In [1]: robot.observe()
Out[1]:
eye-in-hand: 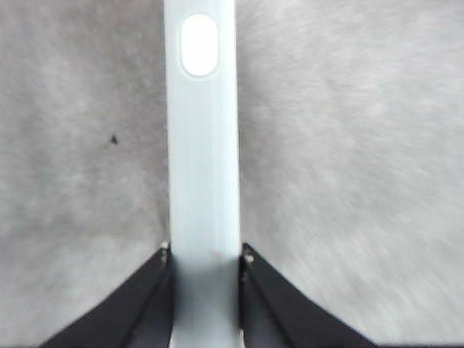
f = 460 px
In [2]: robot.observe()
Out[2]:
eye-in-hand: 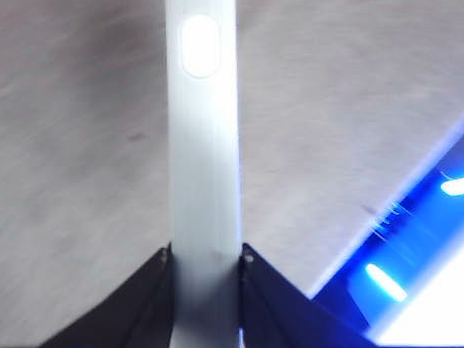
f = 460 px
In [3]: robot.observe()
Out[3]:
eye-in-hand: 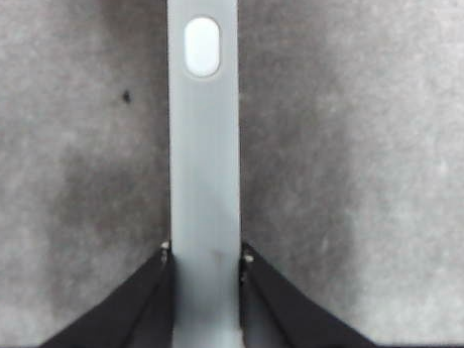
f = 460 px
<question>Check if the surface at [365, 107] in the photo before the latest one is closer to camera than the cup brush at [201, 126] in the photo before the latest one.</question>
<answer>no</answer>
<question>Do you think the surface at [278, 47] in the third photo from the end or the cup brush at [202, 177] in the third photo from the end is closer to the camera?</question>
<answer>cup brush at [202, 177] in the third photo from the end</answer>
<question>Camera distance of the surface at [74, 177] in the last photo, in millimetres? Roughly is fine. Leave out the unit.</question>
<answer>140</answer>
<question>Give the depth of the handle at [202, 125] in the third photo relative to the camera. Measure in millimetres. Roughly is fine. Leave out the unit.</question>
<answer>116</answer>
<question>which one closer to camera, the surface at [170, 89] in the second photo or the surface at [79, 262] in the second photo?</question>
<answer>surface at [170, 89] in the second photo</answer>
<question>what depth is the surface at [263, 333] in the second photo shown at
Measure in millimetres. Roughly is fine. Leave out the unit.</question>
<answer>99</answer>
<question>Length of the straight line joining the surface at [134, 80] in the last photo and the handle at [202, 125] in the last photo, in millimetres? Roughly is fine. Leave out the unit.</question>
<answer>41</answer>
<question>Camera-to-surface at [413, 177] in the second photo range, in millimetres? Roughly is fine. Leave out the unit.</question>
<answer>291</answer>
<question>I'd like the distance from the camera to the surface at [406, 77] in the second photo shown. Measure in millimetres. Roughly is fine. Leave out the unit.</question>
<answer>294</answer>
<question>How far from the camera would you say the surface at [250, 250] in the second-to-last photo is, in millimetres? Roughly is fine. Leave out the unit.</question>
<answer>127</answer>
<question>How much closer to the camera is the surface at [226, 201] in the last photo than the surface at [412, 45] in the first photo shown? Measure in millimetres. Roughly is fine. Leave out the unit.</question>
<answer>97</answer>
